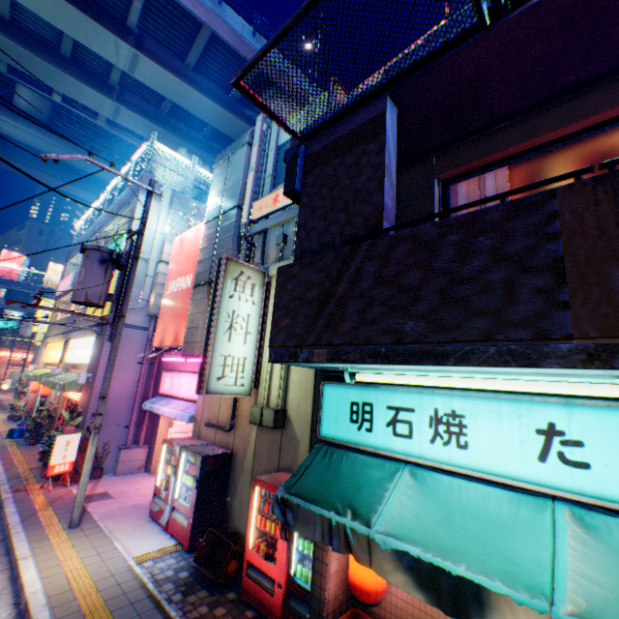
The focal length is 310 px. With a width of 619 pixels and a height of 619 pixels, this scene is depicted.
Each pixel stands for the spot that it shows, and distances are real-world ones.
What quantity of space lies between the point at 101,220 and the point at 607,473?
23.0m

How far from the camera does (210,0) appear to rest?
19.0 m

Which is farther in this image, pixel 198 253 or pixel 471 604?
pixel 198 253

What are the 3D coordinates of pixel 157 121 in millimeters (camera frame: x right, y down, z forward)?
(-12274, -15157, 24938)

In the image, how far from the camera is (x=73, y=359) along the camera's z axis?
15.8 meters

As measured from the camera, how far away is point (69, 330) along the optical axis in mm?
17688

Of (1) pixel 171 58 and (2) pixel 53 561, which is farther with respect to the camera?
(1) pixel 171 58

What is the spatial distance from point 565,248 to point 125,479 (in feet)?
47.2

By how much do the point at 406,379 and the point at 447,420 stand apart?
683mm

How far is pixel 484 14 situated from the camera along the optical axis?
8.86ft

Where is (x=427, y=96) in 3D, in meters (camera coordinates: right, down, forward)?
(1.35, -2.45, 3.56)

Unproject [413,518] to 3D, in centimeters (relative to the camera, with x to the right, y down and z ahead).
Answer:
(95, 191, 283)

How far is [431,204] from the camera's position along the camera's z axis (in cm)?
421

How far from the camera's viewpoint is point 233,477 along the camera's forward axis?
8070mm

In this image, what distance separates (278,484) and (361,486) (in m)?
3.04

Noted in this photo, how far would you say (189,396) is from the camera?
1137cm

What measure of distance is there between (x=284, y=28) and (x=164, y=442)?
978 cm

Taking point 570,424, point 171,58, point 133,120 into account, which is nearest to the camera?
point 570,424

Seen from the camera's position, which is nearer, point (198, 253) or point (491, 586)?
point (491, 586)

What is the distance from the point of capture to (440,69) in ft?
10.7

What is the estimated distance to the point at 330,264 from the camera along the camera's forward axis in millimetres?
3400

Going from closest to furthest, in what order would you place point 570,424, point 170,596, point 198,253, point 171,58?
point 570,424 < point 170,596 < point 198,253 < point 171,58

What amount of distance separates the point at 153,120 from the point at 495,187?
2887 centimetres
